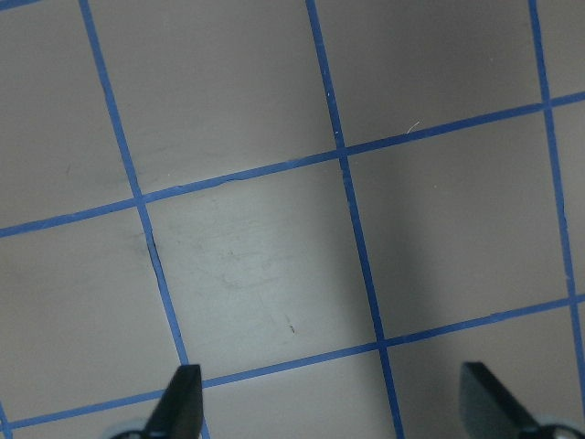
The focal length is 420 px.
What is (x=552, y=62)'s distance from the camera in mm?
478

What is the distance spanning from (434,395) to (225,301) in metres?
0.29

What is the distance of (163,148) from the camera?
0.48m

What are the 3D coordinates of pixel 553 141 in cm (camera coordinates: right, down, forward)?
(29.9, -9.0, 49.0)

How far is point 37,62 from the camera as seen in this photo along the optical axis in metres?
0.47

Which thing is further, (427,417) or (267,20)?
(427,417)

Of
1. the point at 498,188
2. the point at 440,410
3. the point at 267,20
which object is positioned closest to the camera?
the point at 267,20

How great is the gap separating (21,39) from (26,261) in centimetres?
25.1

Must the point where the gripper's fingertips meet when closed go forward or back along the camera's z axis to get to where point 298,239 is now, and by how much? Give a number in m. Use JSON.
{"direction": "forward", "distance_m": 0.341}

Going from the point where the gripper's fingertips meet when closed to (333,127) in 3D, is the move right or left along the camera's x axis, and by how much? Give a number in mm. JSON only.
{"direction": "right", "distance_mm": 30}

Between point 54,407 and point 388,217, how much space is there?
475 mm

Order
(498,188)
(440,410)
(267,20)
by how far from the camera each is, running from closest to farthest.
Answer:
1. (267,20)
2. (498,188)
3. (440,410)

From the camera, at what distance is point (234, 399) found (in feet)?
1.73

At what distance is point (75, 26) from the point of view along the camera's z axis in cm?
46.3

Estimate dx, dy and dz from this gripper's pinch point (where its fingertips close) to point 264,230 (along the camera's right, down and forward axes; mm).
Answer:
(-49, -44, 339)

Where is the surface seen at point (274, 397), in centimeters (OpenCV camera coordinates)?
(-2.7, 22.3, 52.9)

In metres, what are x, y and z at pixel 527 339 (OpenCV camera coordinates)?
(0.287, 0.150, 0.524)

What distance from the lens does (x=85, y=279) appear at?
503mm

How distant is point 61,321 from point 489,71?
58.1 cm

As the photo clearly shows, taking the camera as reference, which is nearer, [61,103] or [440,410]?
[61,103]

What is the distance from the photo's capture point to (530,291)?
51.5 centimetres

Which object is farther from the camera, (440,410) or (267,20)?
(440,410)

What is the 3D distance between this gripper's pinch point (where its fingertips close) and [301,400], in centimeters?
40.6

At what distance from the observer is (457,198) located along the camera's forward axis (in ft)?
1.63

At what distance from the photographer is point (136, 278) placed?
504mm

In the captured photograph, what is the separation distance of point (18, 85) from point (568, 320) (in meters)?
0.70

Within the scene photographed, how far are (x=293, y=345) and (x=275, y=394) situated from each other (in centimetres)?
6.9
